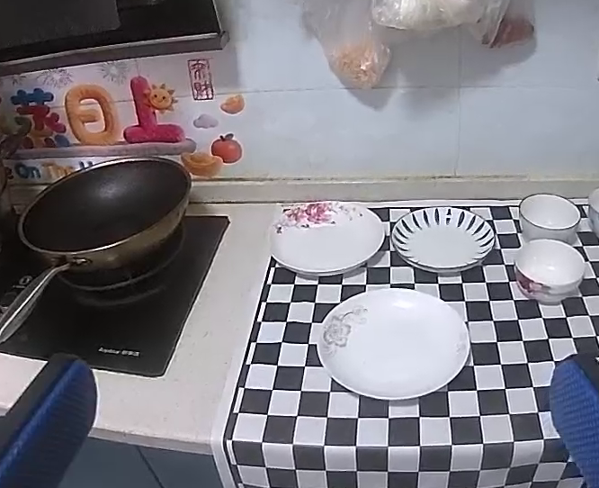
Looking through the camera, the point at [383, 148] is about 94.9 centimeters away.
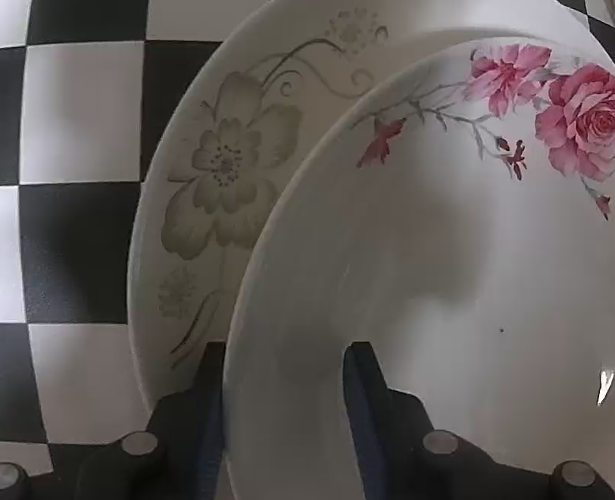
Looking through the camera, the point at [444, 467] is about 7.4 centimeters away.
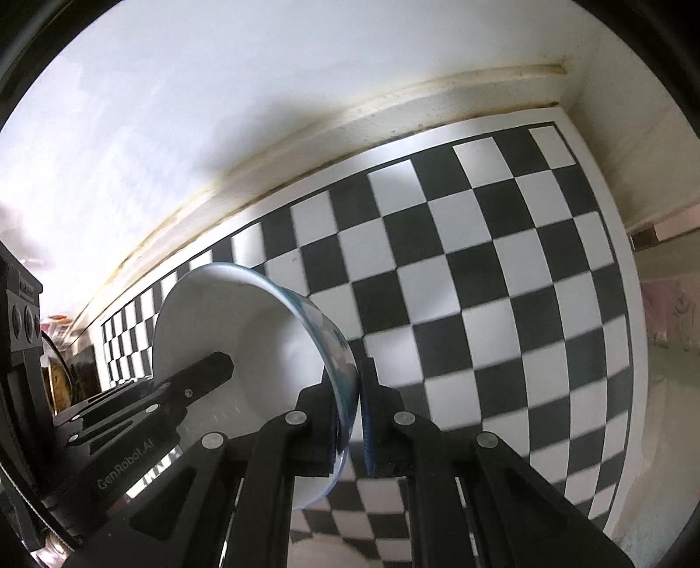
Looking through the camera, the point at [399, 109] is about 16.4 centimeters away.
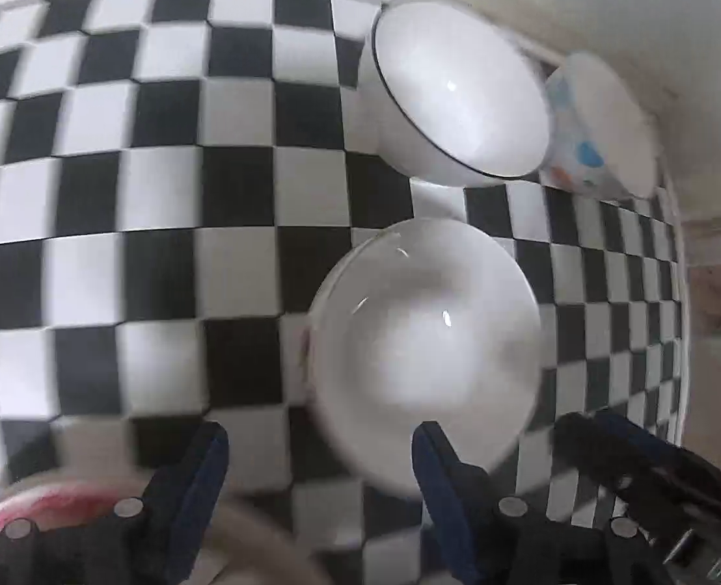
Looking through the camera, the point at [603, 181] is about 23.8 centimeters away.
